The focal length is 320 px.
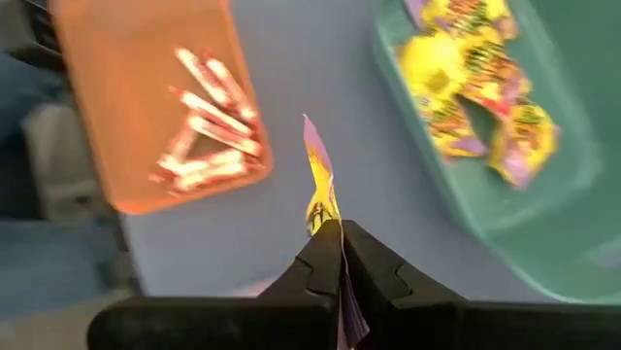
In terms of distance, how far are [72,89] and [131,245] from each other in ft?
0.502

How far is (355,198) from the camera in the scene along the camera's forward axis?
300 millimetres

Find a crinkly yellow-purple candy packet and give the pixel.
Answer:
[320, 185]

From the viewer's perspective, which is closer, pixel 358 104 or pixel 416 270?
pixel 416 270

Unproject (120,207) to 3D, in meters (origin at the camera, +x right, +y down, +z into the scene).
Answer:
(-0.158, 0.026, 0.256)

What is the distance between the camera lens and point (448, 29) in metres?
0.276

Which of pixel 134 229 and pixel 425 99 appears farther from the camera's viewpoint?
pixel 134 229

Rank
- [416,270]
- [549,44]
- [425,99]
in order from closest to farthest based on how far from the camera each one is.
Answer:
[416,270] < [425,99] < [549,44]

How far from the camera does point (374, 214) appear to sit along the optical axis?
0.300 metres

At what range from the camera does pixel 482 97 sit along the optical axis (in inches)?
10.49

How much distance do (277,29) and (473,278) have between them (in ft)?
0.998

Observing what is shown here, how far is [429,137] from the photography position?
0.851ft

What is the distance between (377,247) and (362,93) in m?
0.240

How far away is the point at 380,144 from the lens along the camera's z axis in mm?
300

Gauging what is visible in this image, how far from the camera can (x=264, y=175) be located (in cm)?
29.8

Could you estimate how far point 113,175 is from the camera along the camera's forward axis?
0.850ft

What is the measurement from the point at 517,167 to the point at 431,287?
26.3cm

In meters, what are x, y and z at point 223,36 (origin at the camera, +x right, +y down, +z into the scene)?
(-0.086, -0.133, 0.298)
